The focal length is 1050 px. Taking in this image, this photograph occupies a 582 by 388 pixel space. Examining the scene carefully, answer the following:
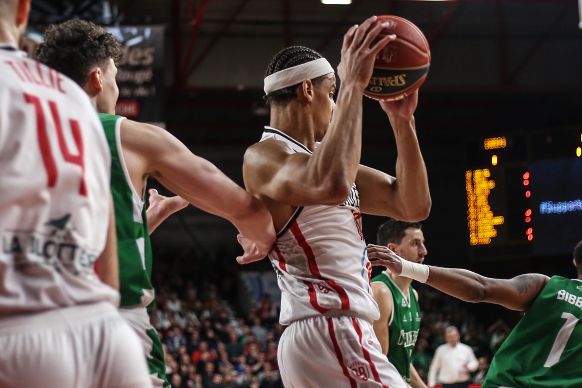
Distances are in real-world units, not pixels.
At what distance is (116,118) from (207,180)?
355 millimetres

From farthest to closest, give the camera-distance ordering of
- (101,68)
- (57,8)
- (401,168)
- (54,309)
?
1. (57,8)
2. (401,168)
3. (101,68)
4. (54,309)

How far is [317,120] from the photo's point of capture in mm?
4292

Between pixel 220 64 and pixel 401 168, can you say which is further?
pixel 220 64

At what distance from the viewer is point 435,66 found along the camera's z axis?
22.7m

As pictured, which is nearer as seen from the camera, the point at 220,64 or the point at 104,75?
the point at 104,75

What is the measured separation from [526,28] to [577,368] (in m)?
19.7

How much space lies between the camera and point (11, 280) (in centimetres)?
228

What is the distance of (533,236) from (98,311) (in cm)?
1798

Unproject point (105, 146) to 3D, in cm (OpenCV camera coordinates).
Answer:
(-46, -12, 259)

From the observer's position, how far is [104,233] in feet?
8.28

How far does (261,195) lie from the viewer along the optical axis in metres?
4.02

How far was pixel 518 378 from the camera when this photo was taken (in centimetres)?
449

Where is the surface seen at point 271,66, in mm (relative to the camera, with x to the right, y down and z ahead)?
(-80, -537, 4365)

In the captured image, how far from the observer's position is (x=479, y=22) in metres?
23.3

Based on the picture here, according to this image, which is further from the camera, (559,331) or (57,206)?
(559,331)

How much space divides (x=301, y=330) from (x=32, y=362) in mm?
1876

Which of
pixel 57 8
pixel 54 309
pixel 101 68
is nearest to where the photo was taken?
pixel 54 309

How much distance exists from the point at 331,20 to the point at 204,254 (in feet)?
32.8

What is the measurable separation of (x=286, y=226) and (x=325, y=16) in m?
18.9

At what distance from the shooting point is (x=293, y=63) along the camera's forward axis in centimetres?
426

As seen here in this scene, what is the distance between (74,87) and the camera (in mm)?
2588

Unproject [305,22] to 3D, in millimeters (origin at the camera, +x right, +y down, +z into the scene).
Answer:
(314, -3686, 22273)
